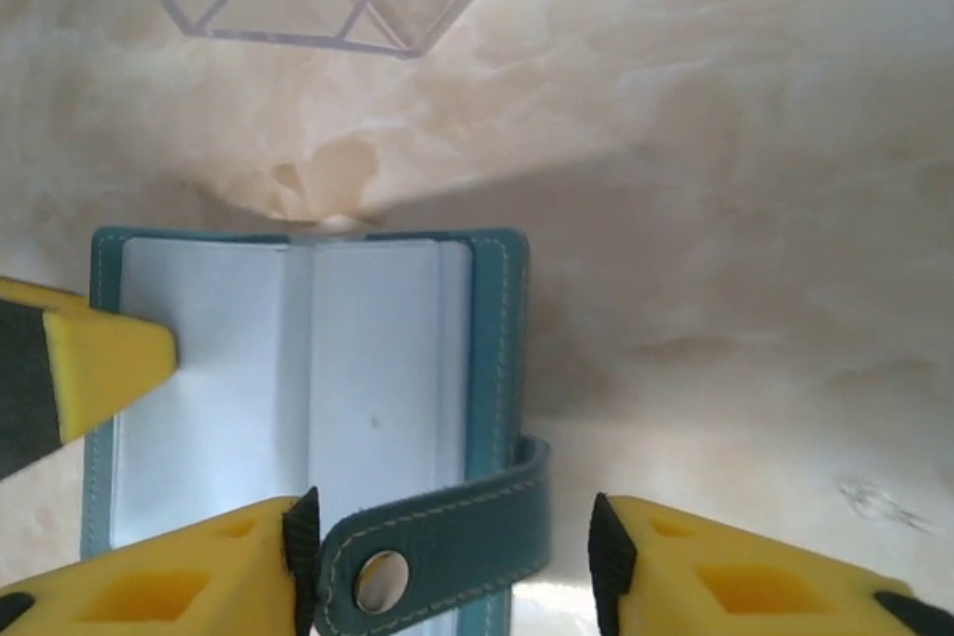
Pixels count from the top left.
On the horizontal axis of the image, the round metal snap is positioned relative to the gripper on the left.
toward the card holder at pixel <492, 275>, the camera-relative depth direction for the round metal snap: farther
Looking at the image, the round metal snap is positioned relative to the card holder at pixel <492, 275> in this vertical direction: down.
